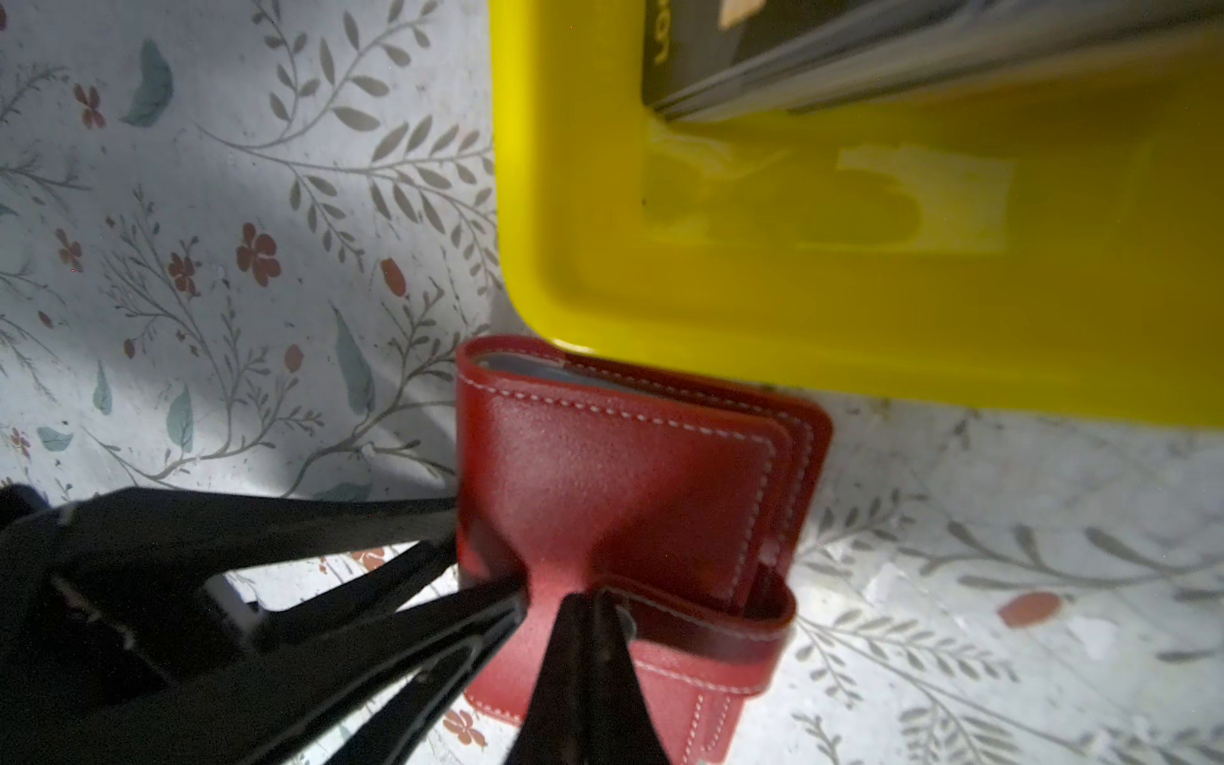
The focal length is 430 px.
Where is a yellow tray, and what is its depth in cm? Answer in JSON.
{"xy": [971, 250], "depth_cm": 7.2}
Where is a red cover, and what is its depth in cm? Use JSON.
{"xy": [643, 492], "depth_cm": 8.5}
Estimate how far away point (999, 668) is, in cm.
9.2
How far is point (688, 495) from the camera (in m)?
0.083
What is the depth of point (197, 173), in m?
0.122
